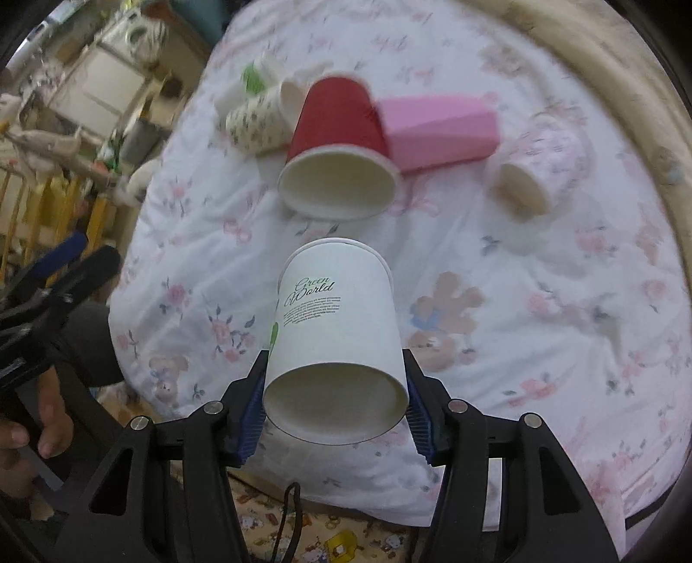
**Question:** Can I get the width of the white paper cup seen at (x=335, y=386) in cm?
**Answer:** Around 4.9 cm

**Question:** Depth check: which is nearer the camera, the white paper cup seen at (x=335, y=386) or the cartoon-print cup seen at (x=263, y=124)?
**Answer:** The white paper cup

